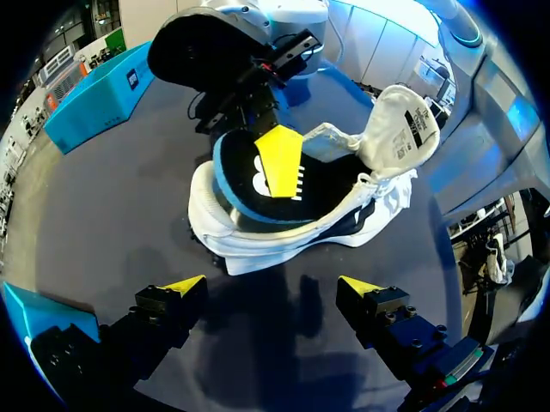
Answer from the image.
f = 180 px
Q: If you measured straight from the black insole @ (259, 176) to the point at (293, 358) with a ruler, what would you get? (Unit: centimetres) Return JSON.
A: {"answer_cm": 19.6}
Q: For my depth test, please say which of the point at (214, 326) and the black insole @ (259, 176) is the farther object. Return JSON.
A: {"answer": "point at (214, 326)"}
Q: In terms of depth, which comes first from the camera: the point at (321, 293) or the point at (149, 178)? Return JSON.
A: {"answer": "point at (321, 293)"}
Q: What depth would a depth sensor at the camera report for the point at (247, 210)? (Unit: centimetres) Return JSON.
A: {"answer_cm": 8.9}
Q: Depth estimate for the point at (293, 358), please. (Unit: centimetres) Return JSON.
A: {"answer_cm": 15.4}
Q: If you stretched a string from the point at (165, 239) straight to the point at (333, 324), how long would it be? (Unit: centimetres) Return JSON.
A: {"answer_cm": 22.9}
